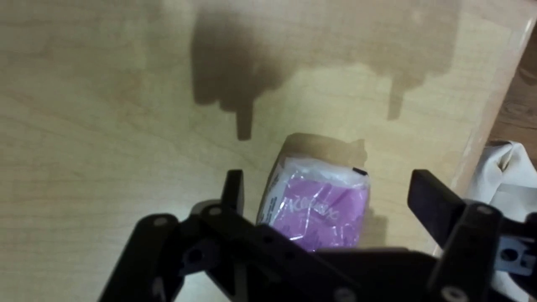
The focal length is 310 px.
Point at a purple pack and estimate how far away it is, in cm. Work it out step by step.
Pixel: (314, 206)
Edge pixels: (267, 192), (362, 217)
Size in the image = √((362 - 267)² + (217 - 192)²) = 98 px
Actual size ≈ 6.1 cm
Distance = focal length × actual size / size in the image = 310 × 6.1 / 98 = 19.3 cm
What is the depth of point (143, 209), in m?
0.195
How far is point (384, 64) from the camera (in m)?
0.192
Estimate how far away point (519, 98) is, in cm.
78.7
